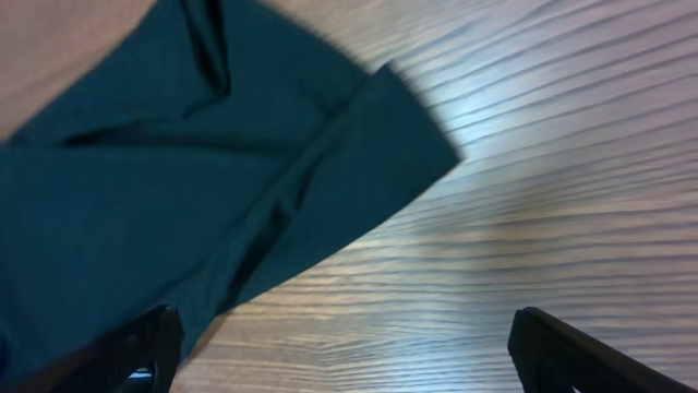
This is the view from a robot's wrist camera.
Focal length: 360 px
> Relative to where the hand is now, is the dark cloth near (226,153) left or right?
left
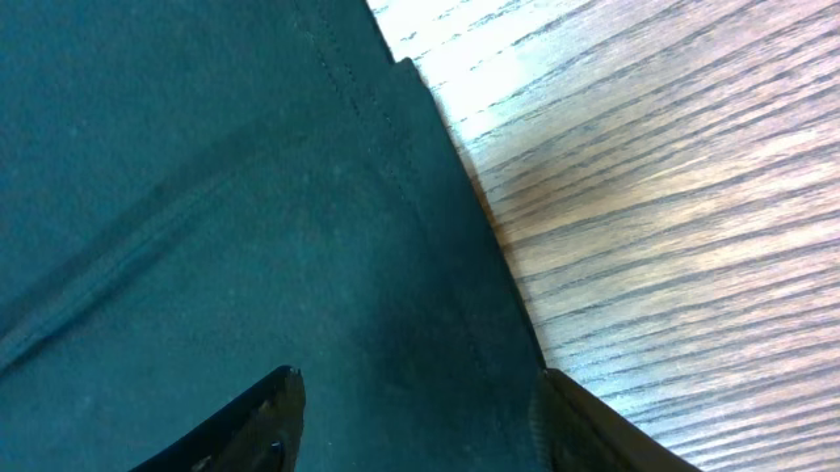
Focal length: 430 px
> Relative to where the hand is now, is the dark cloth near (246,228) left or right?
left
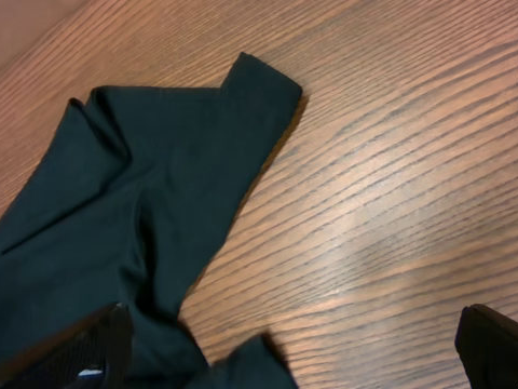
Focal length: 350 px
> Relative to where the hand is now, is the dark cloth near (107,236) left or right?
left
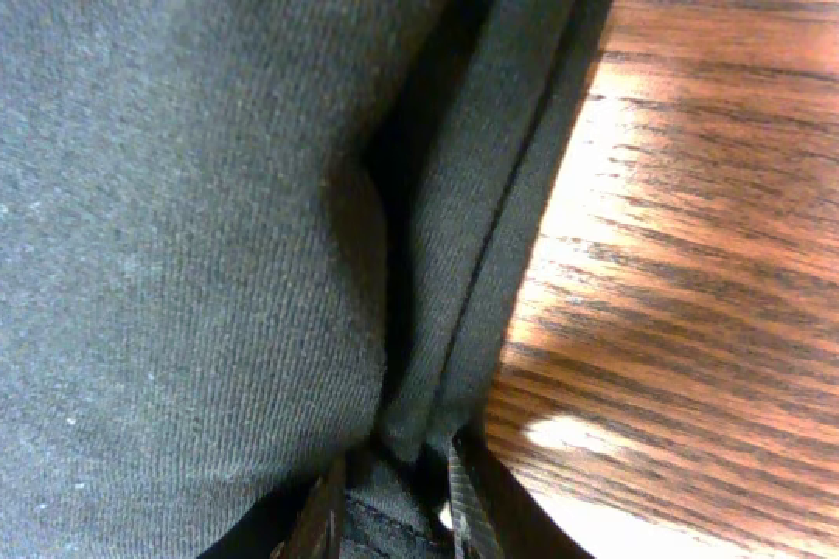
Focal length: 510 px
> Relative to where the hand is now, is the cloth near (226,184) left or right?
left
